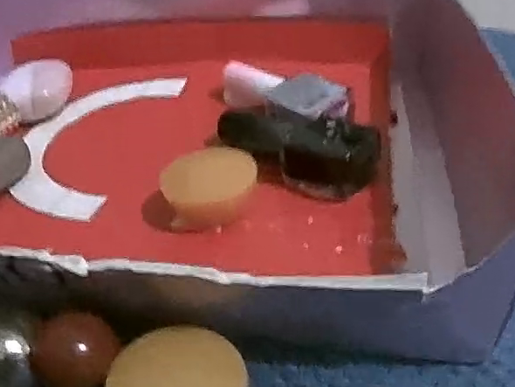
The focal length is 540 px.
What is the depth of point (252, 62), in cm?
31.0
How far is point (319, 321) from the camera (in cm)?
14.2
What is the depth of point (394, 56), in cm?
28.5
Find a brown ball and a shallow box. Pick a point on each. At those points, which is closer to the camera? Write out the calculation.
Brown ball: at (75, 346), depth ~ 14.6 cm
Shallow box: at (463, 196), depth ~ 19.0 cm
Depths: 14.6 < 19.0
Closer to the camera: brown ball
